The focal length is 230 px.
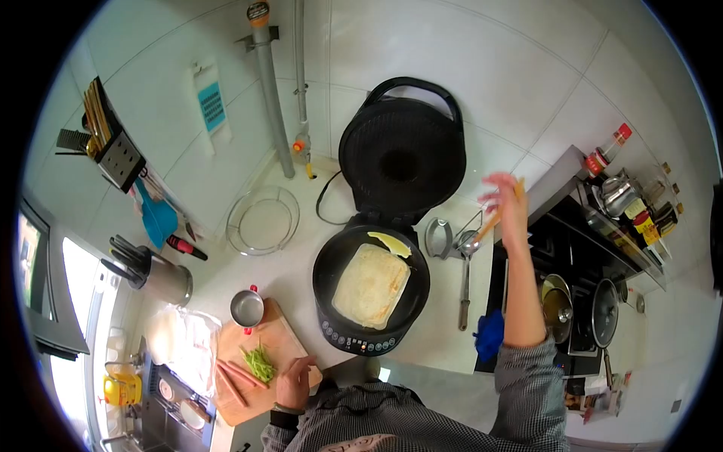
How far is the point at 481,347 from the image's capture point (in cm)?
61.0

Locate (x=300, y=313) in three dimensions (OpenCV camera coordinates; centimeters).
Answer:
(-18.7, 26.0, 65.1)

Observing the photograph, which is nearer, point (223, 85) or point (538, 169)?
point (223, 85)

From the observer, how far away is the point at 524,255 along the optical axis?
1.003 ft

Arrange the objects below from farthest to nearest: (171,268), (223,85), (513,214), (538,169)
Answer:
1. (171,268)
2. (538,169)
3. (223,85)
4. (513,214)

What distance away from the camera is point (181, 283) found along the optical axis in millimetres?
630

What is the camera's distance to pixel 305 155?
752mm

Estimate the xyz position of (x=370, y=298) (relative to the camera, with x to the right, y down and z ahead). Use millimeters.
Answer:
(24, 202, 630)

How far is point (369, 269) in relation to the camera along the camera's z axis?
2.194ft

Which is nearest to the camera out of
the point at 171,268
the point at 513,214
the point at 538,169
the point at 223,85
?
the point at 513,214

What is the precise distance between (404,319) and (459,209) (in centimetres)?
45.7

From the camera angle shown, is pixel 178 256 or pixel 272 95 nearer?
pixel 272 95

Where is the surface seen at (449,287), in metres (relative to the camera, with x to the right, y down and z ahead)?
(0.290, 0.201, 0.711)

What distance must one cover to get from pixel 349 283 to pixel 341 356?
0.227 meters

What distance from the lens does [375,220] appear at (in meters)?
0.735

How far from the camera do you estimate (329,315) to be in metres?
0.601

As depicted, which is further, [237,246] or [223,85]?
[237,246]

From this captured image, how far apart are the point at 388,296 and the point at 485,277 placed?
370 mm

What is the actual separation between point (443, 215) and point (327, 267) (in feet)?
1.530

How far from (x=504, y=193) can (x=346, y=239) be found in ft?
1.568

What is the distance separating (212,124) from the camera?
491 millimetres

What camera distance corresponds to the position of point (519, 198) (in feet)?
1.038

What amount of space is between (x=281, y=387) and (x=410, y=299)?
1.401 ft
